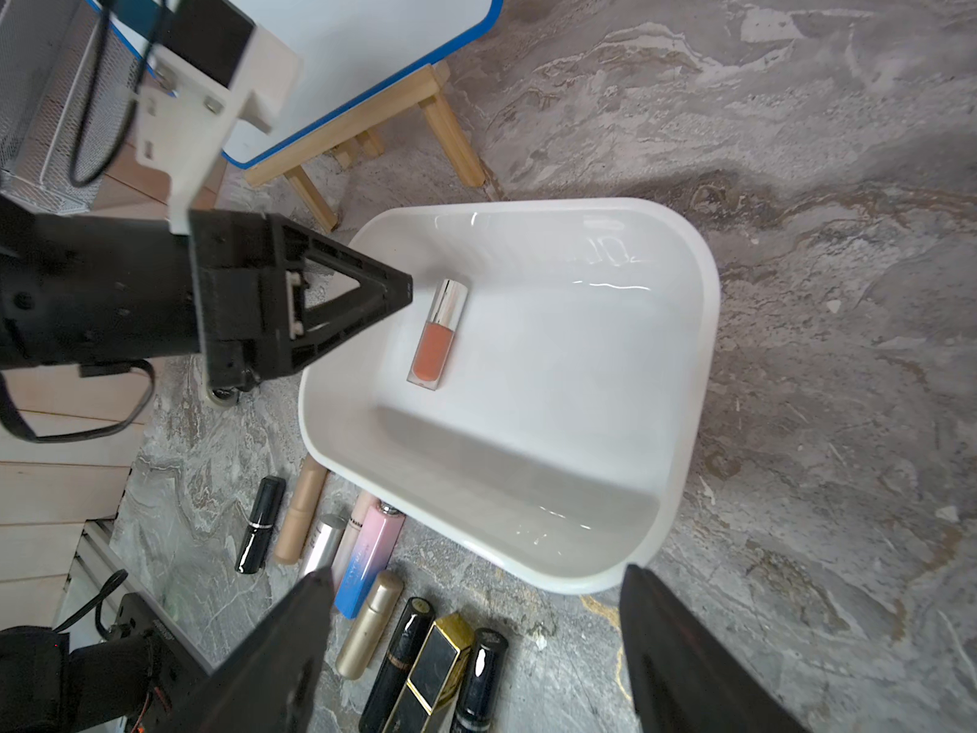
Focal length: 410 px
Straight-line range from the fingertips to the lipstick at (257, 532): 0.34 meters.
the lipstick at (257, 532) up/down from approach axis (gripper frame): 0.20 meters down.
